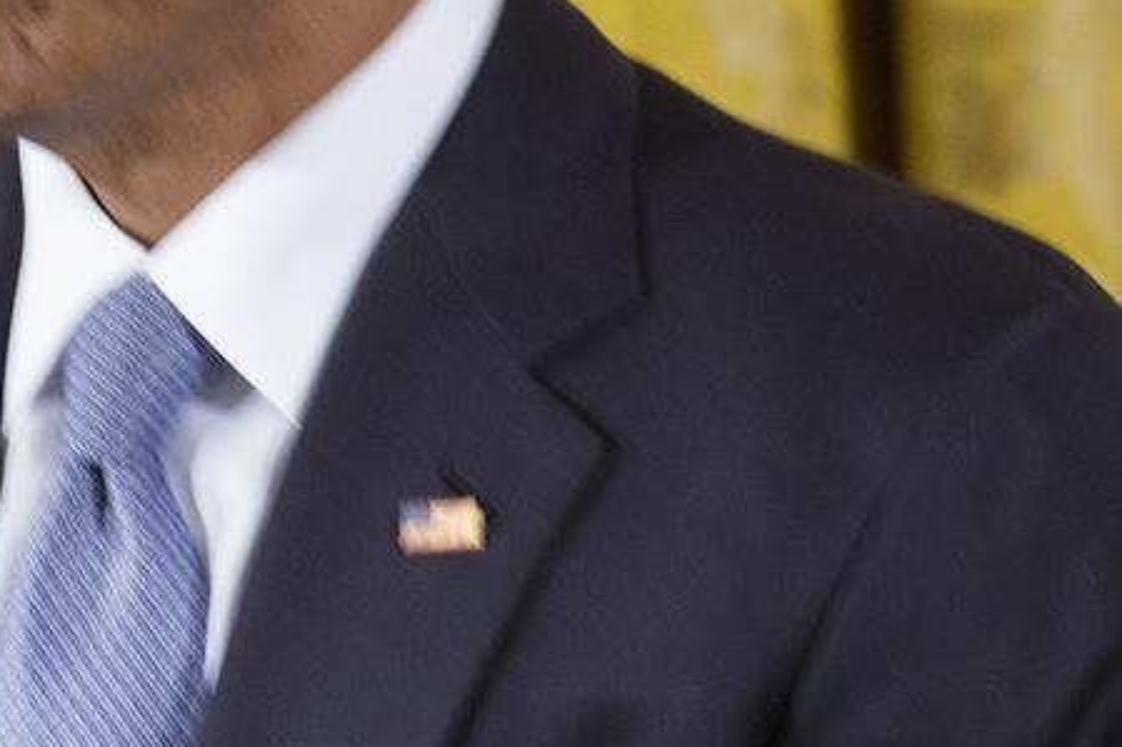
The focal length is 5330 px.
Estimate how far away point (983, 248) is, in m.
1.472
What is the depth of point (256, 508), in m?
1.494
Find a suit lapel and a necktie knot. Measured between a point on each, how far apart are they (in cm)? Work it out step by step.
Suit lapel: at (376, 608), depth ≈ 144.9 cm
Necktie knot: at (128, 373), depth ≈ 150.3 cm
Difference in the image plane ≈ 9.3 cm
Depth difference = 150.3 − 144.9 = 5.4 cm
Straight-line distance = √(difference in the image plane² + depth difference²) = √(9.3² + 5.4²) = 10.8 cm
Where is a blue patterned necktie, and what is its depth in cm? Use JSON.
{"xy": [91, 705], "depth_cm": 148.3}
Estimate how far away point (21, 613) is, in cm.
150.6
